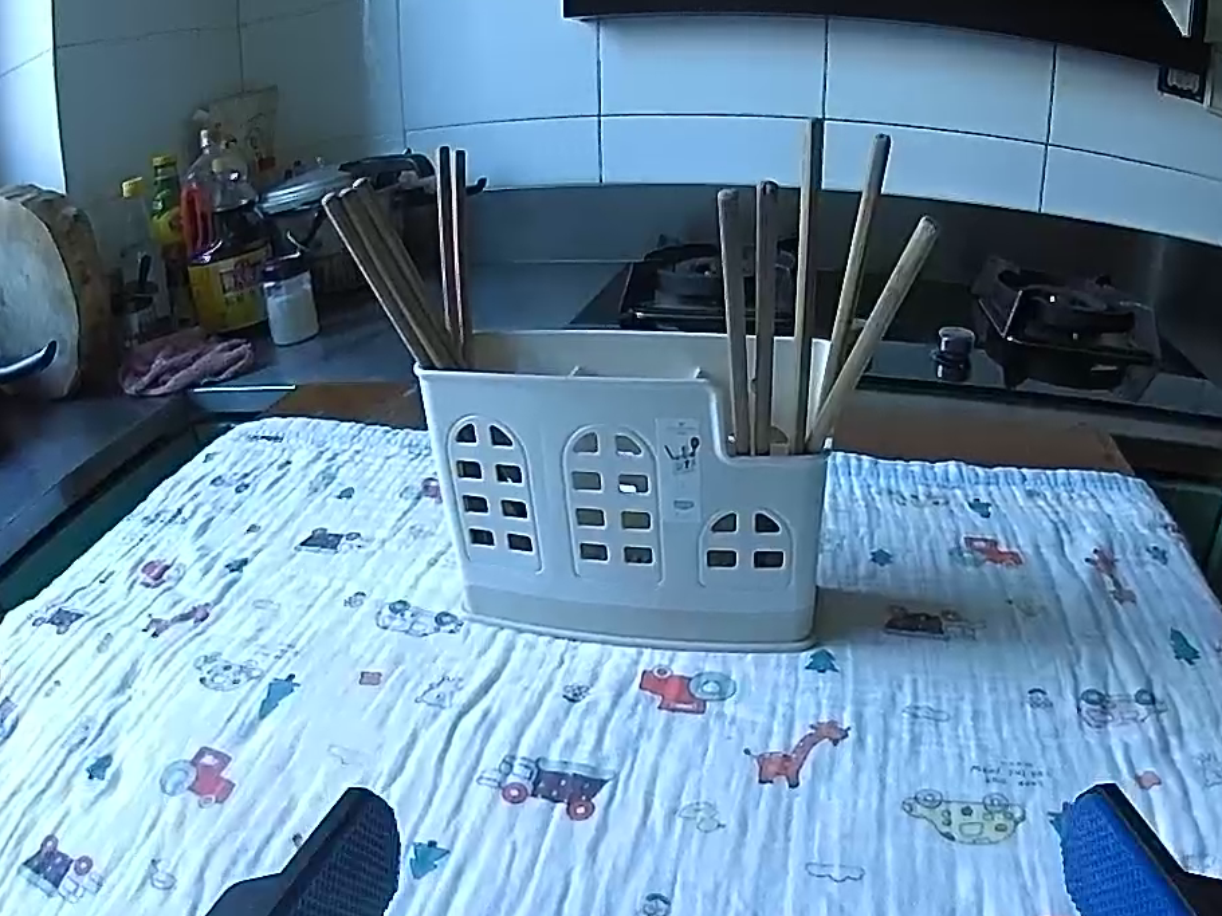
Input: The white utensil holder @ (604, 514) stays where it is. Does the round board @ (38, 290) need to be moved left or right to reach it?
Output: right
Input: In the wrist camera image, does the gas stove @ (1021, 331) need to be moved right or left to be at the white utensil holder @ (604, 514)?
Output: left
Input: Moving the white utensil holder @ (604, 514) toward the round board @ (38, 290): up or down, as seen in the picture?
Output: up
